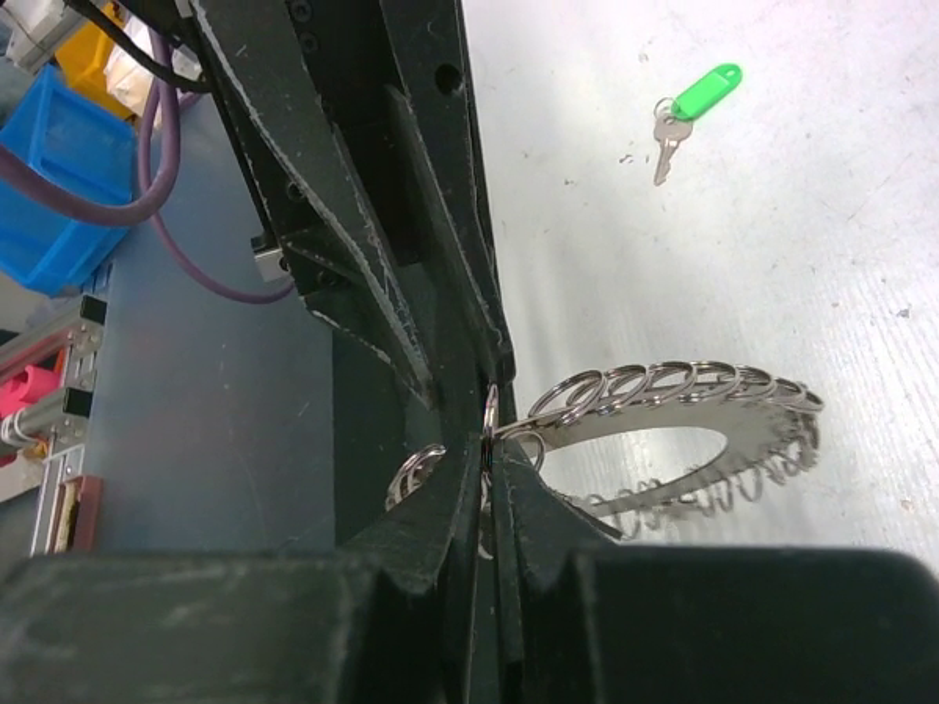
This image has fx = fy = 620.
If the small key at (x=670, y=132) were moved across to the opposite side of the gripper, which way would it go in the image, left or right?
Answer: left
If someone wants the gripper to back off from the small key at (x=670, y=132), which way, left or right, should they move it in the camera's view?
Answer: left
